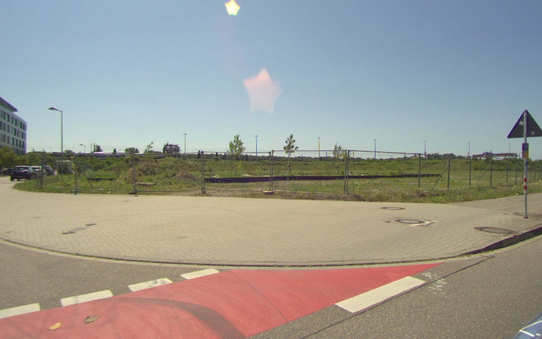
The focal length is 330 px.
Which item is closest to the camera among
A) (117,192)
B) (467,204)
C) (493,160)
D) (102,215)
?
(102,215)

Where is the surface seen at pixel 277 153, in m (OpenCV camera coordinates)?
(0.29, -0.70, 15.49)

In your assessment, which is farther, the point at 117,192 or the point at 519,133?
the point at 117,192

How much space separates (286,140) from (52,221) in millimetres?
39549

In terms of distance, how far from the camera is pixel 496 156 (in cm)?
2231

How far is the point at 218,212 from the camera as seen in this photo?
9804 mm

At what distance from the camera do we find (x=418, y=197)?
13.2 metres

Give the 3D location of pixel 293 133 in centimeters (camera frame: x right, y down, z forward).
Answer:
(307, -479, 4691)

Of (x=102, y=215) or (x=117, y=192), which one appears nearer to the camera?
(x=102, y=215)

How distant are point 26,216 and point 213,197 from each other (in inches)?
256

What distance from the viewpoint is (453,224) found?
7.63m

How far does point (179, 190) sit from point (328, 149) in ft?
26.7

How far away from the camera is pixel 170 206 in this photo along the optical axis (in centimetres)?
1158

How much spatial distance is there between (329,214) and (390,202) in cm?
413

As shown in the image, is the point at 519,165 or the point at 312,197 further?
the point at 519,165

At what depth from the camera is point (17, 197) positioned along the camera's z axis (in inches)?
588

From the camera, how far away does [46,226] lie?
8284 millimetres

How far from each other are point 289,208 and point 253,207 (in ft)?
3.94

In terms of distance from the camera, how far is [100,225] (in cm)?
801

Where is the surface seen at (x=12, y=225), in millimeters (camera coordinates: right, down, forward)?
(-6681, 1398, 8450)

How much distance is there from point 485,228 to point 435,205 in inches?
170

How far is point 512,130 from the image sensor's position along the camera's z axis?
31.6 feet

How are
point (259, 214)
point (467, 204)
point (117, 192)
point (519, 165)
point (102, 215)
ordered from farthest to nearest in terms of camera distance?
point (519, 165) > point (117, 192) > point (467, 204) > point (102, 215) > point (259, 214)
